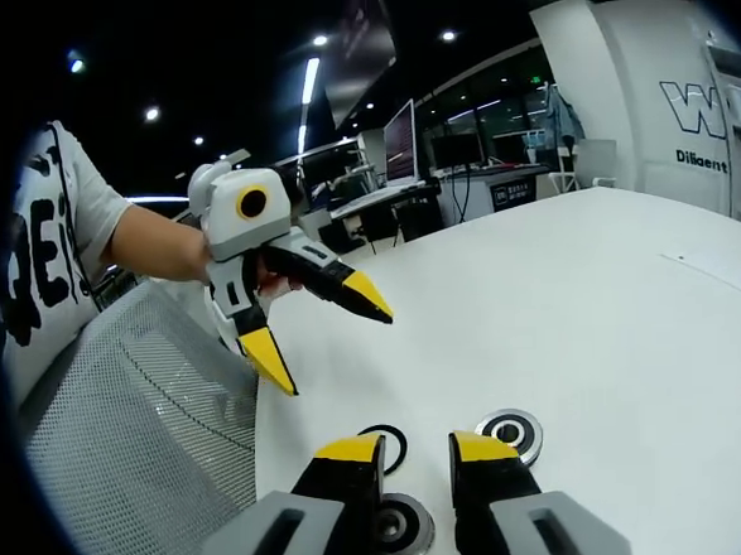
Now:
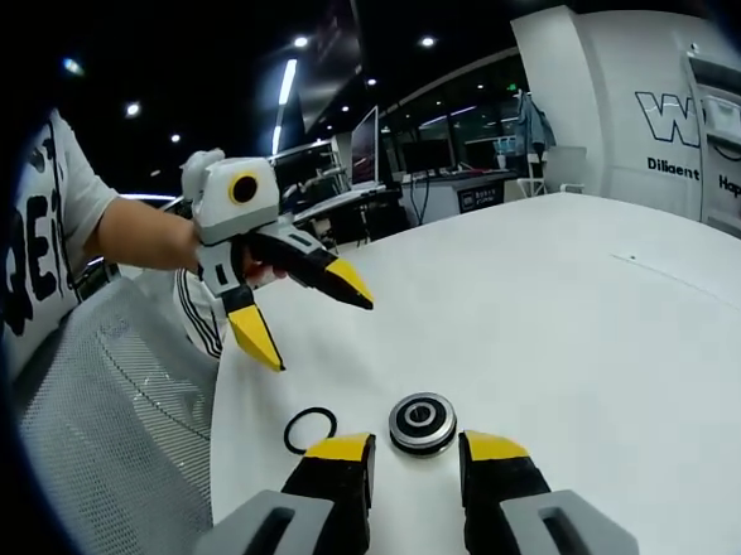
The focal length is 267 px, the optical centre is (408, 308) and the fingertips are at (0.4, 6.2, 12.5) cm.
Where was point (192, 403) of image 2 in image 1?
[224, 403]
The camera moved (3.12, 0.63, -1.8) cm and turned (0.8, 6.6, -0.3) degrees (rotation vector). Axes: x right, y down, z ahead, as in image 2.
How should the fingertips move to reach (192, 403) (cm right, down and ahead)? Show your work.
Same point in image 1: (224, 403)
Lens distortion: too large to triangulate
Depth ≈ 19.9 cm
Right of the camera ≈ -22.7 cm
Down from the camera ≈ 10.0 cm
Offset = (right, down, depth) - fingertips = (-22.7, 10.0, 19.9) - (0.4, 6.2, 12.5) = (-23.1, 3.8, 7.4) cm
If I closed now, would that point be between the fingertips? no
